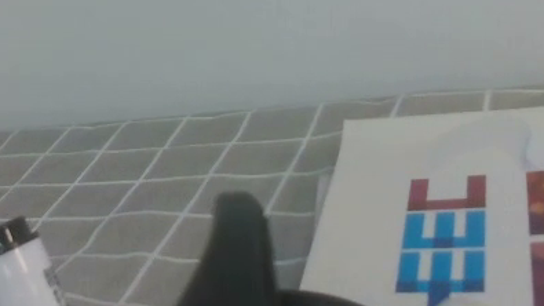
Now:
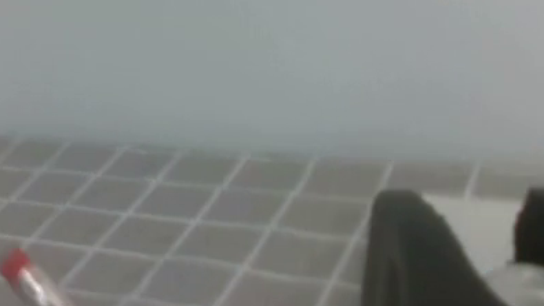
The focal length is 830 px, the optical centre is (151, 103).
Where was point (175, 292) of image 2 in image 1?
[118, 245]
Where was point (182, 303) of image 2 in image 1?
[125, 253]
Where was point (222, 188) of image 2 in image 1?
[163, 148]
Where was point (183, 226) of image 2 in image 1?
[126, 187]
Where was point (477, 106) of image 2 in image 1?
[392, 36]
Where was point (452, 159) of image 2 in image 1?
[377, 91]
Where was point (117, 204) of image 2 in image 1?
[64, 177]
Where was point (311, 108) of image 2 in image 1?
[240, 61]
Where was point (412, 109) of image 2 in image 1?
[333, 48]
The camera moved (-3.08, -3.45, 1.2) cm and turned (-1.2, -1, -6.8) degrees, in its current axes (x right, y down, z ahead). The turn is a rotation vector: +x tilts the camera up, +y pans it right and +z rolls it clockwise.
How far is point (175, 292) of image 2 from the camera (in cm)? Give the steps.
In image 1: (118, 245)
Lens distortion: small
Without the rotation = (118, 245) rotated by (1.2, 1, 6.8) degrees = (117, 223)
Disparity in y = 223 - 292 = -69 px
Pixels from centre = 223 - 103 = 120 px
Depth = (focal length × move down - pixels from centre × move ahead) / disparity = (830 × (-3.45) - 120 × 1.2) / (-69) = (-2863.5 - 144) / (-69) = -3007.5 / (-69) = 43.6 cm
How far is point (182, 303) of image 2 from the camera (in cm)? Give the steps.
In image 1: (125, 253)
Lens distortion: small
Without the rotation = (125, 253) rotated by (1.2, 1, 6.8) degrees = (123, 232)
Disparity in y = 232 - 303 = -71 px
Pixels from centre = 232 - 103 = 129 px
Depth = (focal length × move down - pixels from centre × move ahead) / disparity = (830 × (-3.45) - 129 × 1.2) / (-71) = (-2863.5 - 154.8) / (-71) = -3018.3 / (-71) = 42.5 cm
